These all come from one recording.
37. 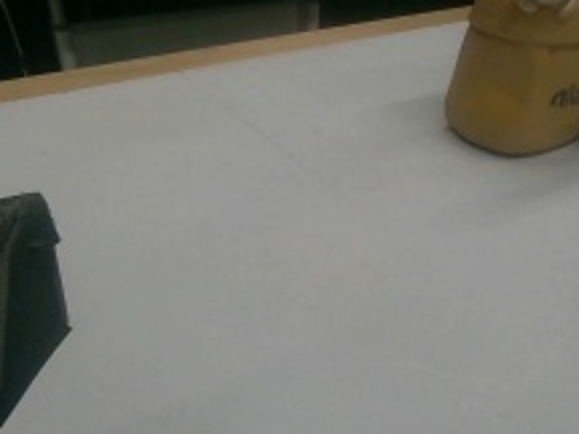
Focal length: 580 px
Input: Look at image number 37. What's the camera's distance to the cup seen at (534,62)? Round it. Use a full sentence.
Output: The cup seen at (534,62) has a depth from the camera of 11 inches.
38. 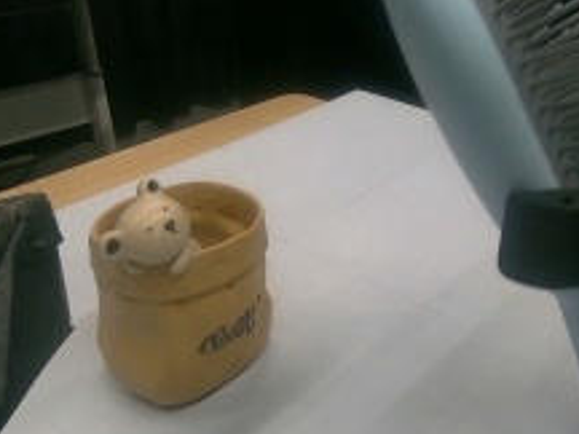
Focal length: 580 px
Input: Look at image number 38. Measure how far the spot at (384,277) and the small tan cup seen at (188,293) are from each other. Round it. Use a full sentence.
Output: In the real scene, the spot at (384,277) and the small tan cup seen at (188,293) are separated by 6 inches, point to point.
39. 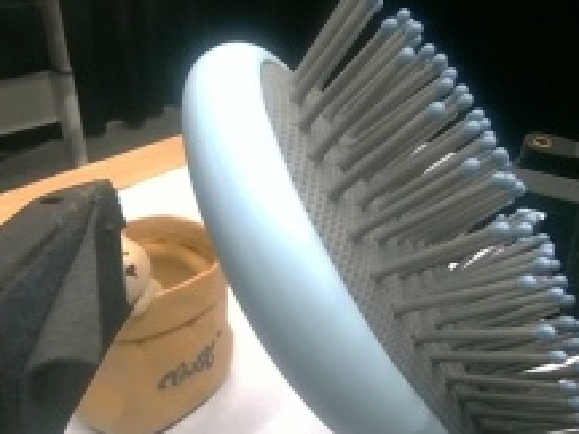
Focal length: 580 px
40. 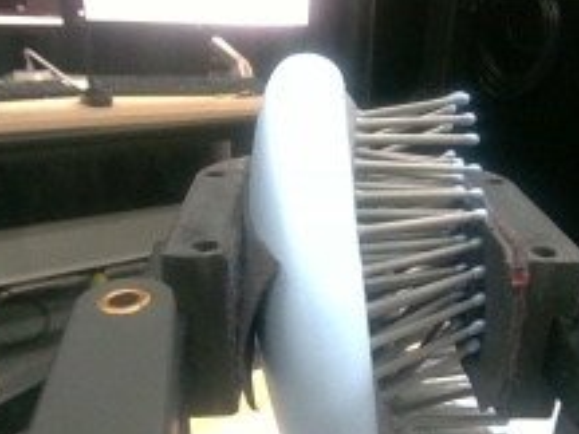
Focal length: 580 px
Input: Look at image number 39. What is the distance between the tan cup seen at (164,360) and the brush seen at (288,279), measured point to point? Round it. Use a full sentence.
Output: The real-world distance between the tan cup seen at (164,360) and the brush seen at (288,279) is approximately 8 inches.
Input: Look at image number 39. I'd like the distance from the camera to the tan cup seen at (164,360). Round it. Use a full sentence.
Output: The tan cup seen at (164,360) sits 10 inches from the camera.
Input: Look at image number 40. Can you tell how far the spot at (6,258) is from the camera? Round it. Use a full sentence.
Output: From where the picture was taken, the spot at (6,258) is about 62 inches away.
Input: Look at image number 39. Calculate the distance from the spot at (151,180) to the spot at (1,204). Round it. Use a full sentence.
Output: The 3D distance between the spot at (151,180) and the spot at (1,204) comes to 5 inches.
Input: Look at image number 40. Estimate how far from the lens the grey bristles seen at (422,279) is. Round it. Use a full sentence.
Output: The estimated depth of the grey bristles seen at (422,279) from the camera is 4 inches.
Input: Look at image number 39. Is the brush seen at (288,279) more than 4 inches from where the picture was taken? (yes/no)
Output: No.
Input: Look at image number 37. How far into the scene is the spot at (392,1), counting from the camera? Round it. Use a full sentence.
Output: The camera is separated from the spot at (392,1) by 89 inches.
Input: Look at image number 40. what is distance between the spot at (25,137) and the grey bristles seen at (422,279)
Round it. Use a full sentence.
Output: The grey bristles seen at (422,279) lies at a distance from the spot at (25,137) of about 39 inches.
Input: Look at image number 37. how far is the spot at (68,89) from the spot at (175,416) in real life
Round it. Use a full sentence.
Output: The straight-line distance between the spot at (175,416) and the spot at (68,89) is 11 inches.
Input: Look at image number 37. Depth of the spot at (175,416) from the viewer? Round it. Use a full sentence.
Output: The z-distance from the camera to the spot at (175,416) is 7 inches.
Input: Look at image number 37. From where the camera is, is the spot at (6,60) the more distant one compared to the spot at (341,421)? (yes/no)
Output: Yes.
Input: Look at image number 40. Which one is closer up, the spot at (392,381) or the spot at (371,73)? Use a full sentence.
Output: Between the spot at (392,381) and the spot at (371,73), the lens is nearest to the spot at (392,381).
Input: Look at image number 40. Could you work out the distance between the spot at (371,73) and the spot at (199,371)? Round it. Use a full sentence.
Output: The distance of the spot at (371,73) from the spot at (199,371) is about 61 inches.
